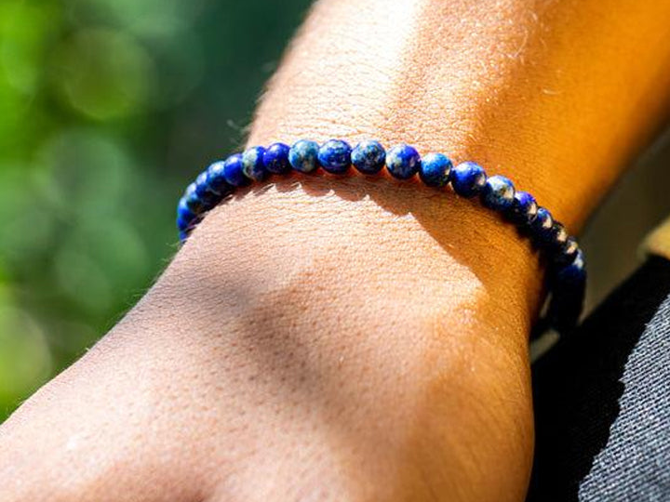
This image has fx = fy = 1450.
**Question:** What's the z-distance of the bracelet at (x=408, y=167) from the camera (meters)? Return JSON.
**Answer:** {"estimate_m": 0.247}

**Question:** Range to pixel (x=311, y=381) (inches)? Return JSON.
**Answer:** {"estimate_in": 9.1}

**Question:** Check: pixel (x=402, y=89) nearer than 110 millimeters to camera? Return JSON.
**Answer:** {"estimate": false}

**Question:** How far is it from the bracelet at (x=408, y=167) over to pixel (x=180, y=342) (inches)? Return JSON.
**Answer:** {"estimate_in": 1.9}

